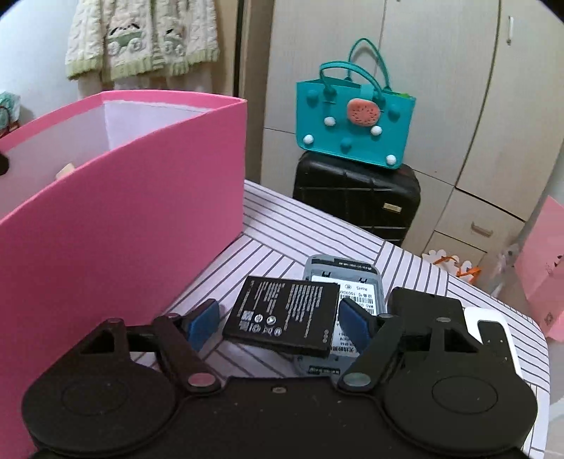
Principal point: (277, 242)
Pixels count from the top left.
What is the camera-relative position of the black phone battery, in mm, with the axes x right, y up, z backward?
2, -33, -117
